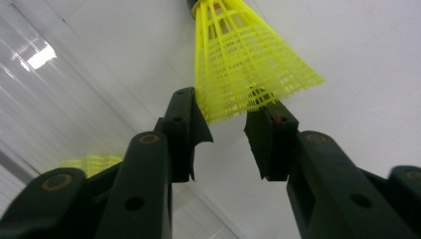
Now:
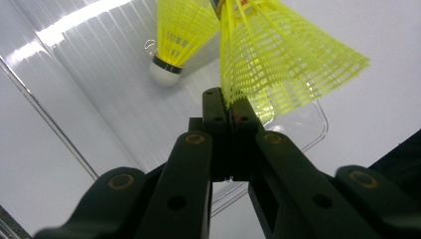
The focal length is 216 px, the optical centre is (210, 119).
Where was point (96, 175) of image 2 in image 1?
out of view
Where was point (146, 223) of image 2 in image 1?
on the gripper
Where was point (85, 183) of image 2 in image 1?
out of view
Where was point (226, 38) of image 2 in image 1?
moved
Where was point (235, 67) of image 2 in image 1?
moved
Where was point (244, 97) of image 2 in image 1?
moved
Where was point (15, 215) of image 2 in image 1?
out of view
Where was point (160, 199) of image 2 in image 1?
on the gripper
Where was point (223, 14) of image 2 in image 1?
moved
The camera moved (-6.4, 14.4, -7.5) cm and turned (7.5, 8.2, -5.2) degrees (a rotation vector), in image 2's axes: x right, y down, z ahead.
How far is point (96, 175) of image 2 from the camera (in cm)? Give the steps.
Same point in image 1: out of view, so can't triangulate
Depth by eye ≈ 20.5 cm
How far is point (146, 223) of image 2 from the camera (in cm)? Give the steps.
Same point in image 1: it moves with the camera, so can't triangulate
Depth by eye ≈ 4.8 cm
